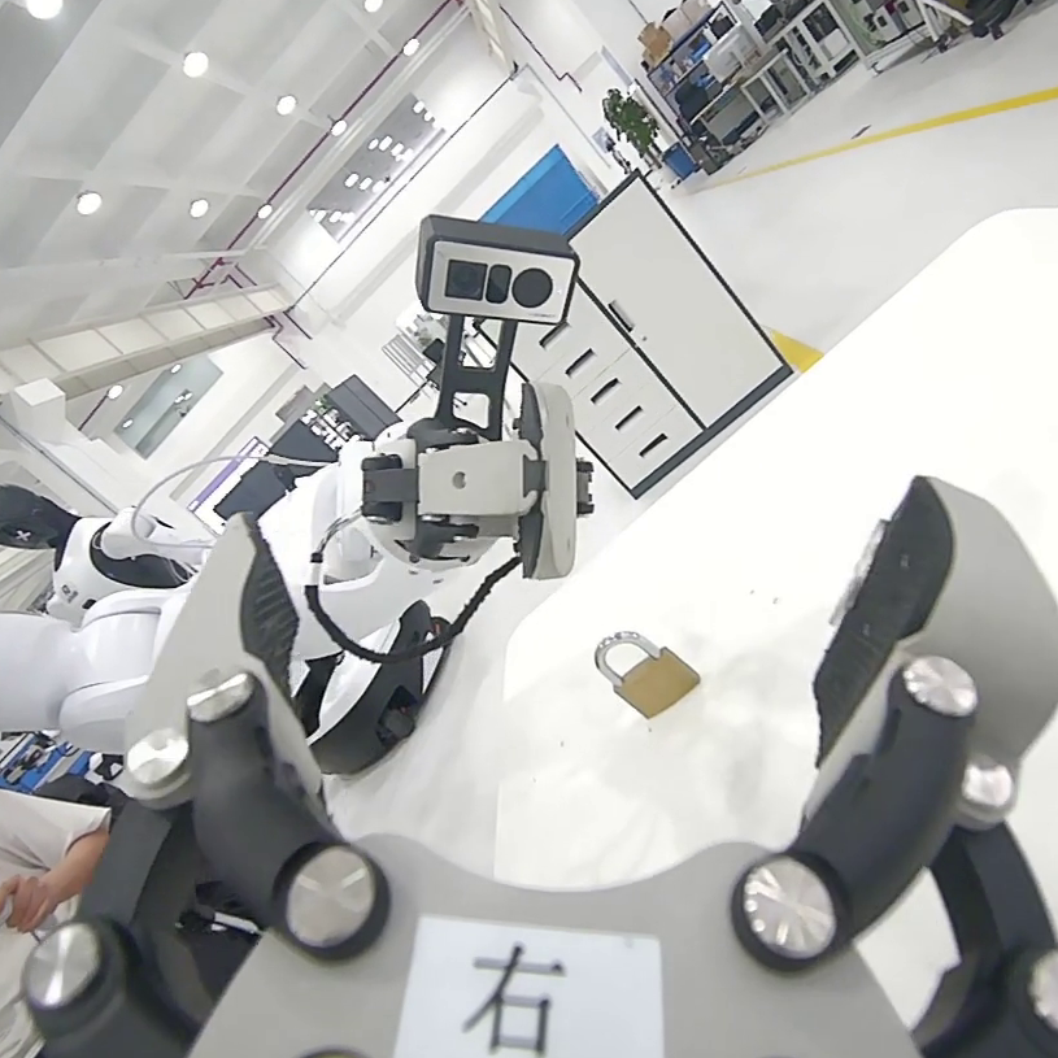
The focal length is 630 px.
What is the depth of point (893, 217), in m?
2.545
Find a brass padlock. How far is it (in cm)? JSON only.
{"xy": [664, 679], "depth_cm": 37.8}
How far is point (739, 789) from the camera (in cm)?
29.8
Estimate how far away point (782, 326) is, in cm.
258.5
